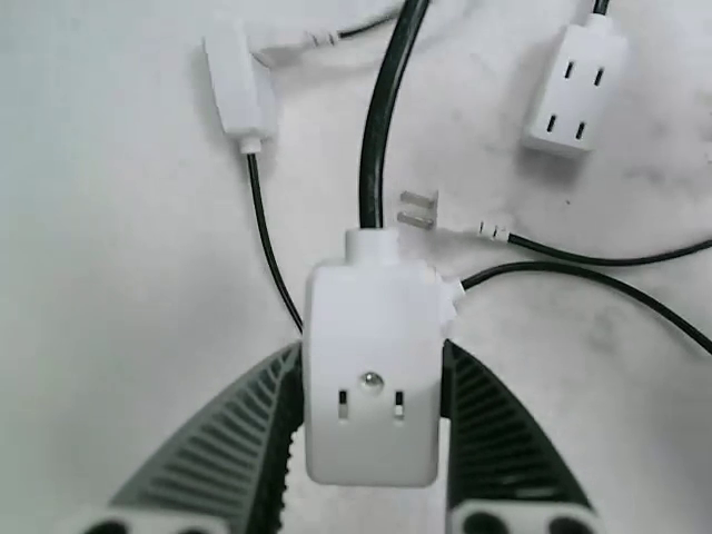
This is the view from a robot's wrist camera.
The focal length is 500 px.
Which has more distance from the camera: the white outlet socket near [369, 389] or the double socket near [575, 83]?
double socket
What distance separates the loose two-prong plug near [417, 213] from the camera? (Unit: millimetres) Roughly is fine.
243
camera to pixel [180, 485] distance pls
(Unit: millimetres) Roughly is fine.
81
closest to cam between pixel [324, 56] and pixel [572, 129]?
pixel [572, 129]
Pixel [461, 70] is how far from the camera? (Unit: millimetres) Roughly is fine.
229
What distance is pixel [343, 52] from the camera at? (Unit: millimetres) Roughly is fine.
237
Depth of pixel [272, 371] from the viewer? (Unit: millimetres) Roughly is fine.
112
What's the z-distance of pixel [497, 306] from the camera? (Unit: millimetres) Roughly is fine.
244
